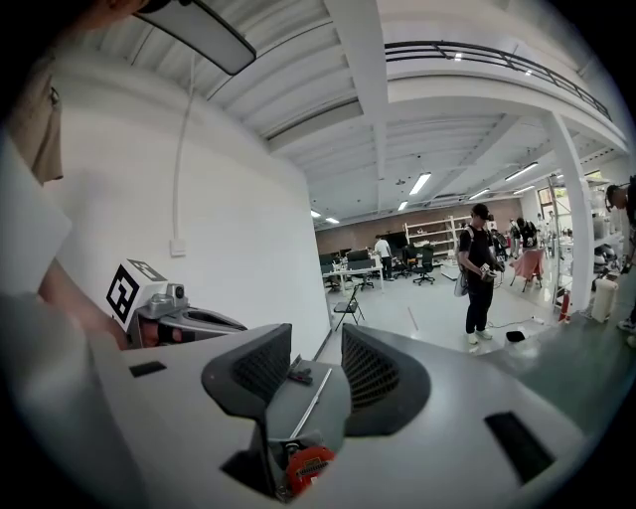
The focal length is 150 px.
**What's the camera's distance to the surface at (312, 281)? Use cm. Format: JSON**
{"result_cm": 214.3}

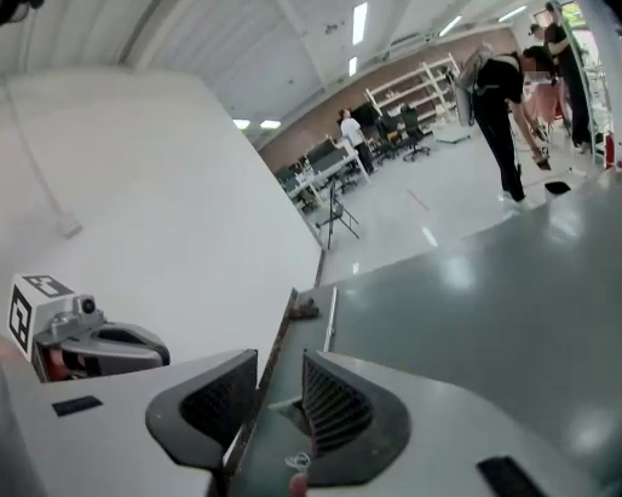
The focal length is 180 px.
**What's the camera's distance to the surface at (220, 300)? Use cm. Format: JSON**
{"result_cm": 94.2}

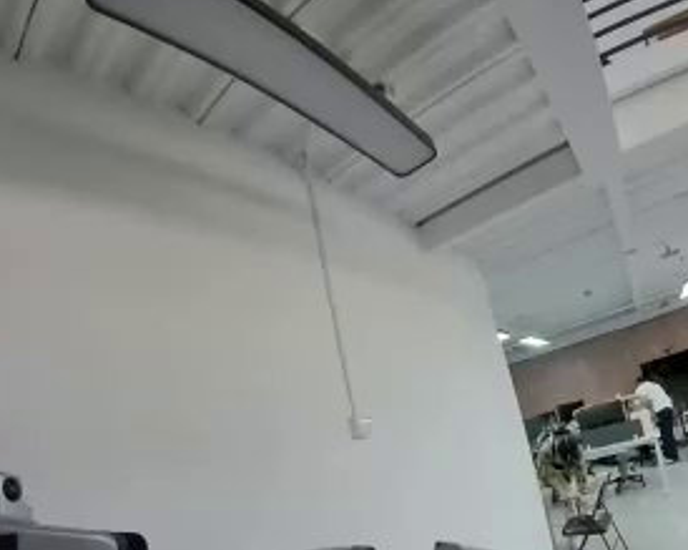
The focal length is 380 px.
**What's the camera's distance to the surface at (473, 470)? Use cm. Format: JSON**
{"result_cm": 190.5}

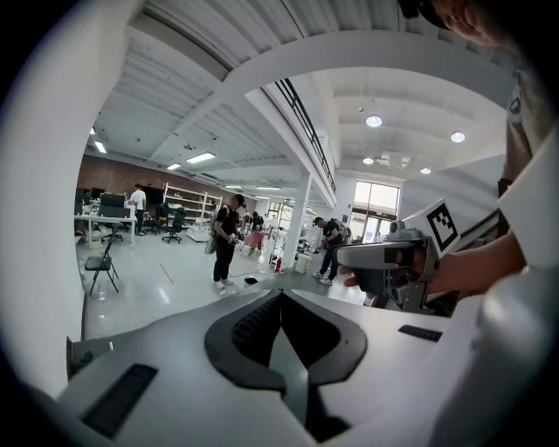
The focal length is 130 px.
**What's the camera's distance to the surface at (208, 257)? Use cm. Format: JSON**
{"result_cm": 336.8}

